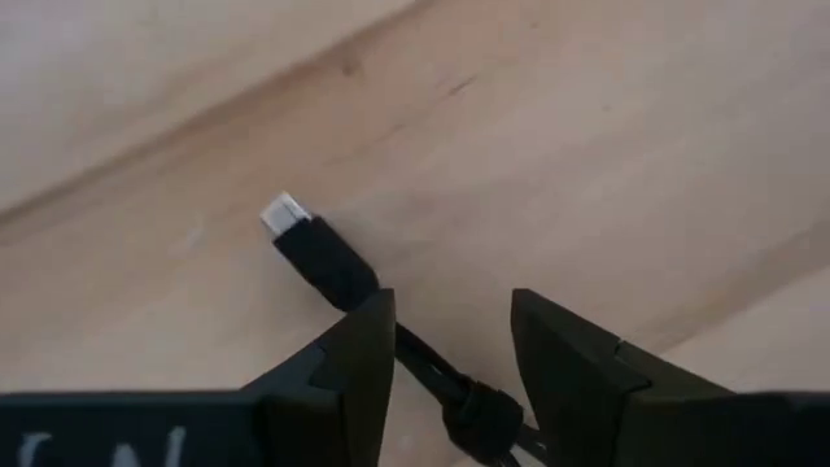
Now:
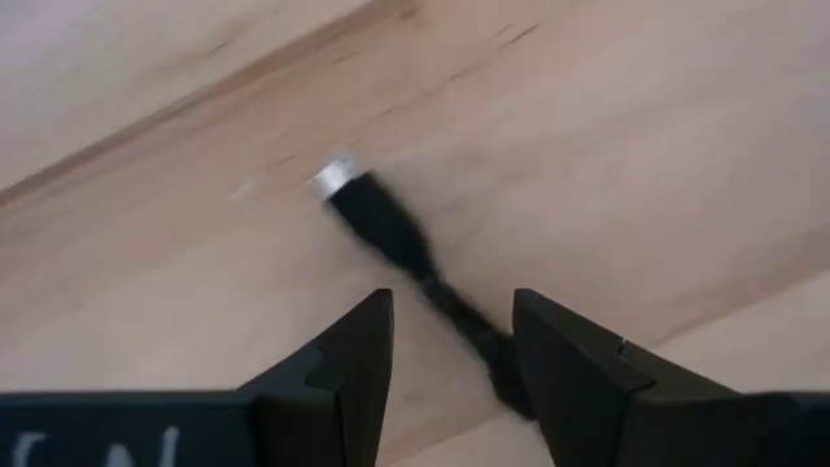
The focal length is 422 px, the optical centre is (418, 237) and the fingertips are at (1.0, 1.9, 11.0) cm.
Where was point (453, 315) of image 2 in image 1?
[403, 354]
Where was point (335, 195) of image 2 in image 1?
[285, 234]
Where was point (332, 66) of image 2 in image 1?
[276, 119]
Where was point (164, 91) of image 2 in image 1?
[108, 142]
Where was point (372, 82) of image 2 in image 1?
[316, 134]
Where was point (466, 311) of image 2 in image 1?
[419, 346]
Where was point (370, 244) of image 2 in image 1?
[321, 285]
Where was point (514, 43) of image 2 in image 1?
[453, 94]
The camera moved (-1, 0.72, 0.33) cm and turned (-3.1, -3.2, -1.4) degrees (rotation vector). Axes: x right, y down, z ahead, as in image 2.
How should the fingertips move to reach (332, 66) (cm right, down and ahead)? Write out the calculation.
Match in image 1: (276, 119)
Lens distortion: small
Without the rotation = (276, 119) rotated by (3.1, 3.2, 1.4) degrees = (303, 93)
Parallax in x = 303 - 332 = -29 px
Pixels from centre = 303 - 418 = -115 px
Depth = (focal length * move right - pixels from centre * move ahead) / parallax = (422 * (-1) - (-115) * 0.33) / (-29) = (-422 - (-37.95)) / (-29) = -384.05 / (-29) = 13.2 cm
Right of the camera = (x - centre x) * depth / focal length = (332 - 418) * 13.2 / 422 = -2.7 cm
Down from the camera = (y - centre y) * depth / focal length = (66 - 237) * 13.2 / 422 = -5.3 cm
Offset = (right, down, depth) - fingertips = (-2.7, -5.3, 13.2) - (1.0, 1.9, 11.0) = (-3.7, -7.2, 2.2) cm
Between the fingers? no
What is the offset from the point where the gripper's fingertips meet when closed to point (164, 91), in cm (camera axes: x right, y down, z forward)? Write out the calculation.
Match in image 1: (108, 142)
Lens distortion: small
Without the rotation = (108, 142) rotated by (3.1, 3.2, 1.4) degrees = (142, 115)
Parallax in y = 115 - 91 = 24 px
Pixels from centre = 115 - 237 = -122 px
Depth = (focal length * move down - pixels from centre * move ahead) / parallax = (422 * 0.72 - (-122) * 0.33) / 24 = (303.84 - (-40.26)) / 24 = 344.1 / 24 = 14.3 cm
Right of the camera = (x - centre x) * depth / focal length = (164 - 418) * 14.3 / 422 = -8.6 cm
Down from the camera = (y - centre y) * depth / focal length = (91 - 237) * 14.3 / 422 = -4.9 cm
Offset = (right, down, depth) - fingertips = (-8.6, -4.9, 14.3) - (1.0, 1.9, 11.0) = (-9.6, -6.8, 3.3) cm
Between the fingers? no
